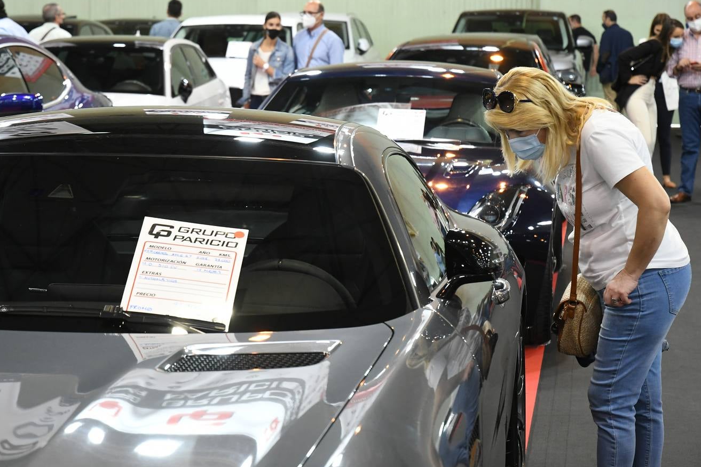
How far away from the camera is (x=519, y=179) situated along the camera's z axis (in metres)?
5.12

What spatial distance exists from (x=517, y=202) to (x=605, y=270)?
1962mm

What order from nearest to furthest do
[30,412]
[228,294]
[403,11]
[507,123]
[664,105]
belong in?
[30,412] → [228,294] → [507,123] → [664,105] → [403,11]

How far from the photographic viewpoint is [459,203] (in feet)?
15.9

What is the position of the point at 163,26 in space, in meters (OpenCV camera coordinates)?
(-2.91, -3.23, 14.79)

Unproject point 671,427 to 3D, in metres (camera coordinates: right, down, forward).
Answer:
(1.44, 0.87, 4.25)

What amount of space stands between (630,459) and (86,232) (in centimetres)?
186

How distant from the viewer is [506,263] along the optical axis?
136 inches

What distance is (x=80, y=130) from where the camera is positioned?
278 cm

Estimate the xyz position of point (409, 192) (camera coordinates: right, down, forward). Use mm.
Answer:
(184, -127, 2946)

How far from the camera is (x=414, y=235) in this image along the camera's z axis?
265 centimetres

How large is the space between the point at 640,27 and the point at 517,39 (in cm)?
1091

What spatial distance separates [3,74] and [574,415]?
535cm

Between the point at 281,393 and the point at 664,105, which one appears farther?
the point at 664,105

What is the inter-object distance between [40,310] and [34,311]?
0.01 m

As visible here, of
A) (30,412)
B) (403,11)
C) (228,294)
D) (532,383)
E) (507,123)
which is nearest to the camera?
(30,412)

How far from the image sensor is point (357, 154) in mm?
2711

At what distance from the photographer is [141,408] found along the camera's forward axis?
190cm

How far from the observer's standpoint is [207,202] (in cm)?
264

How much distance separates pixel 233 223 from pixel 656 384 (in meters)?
1.53

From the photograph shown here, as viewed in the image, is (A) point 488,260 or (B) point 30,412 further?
(A) point 488,260

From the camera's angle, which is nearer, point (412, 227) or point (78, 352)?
point (78, 352)

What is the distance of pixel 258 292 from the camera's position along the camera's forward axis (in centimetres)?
244
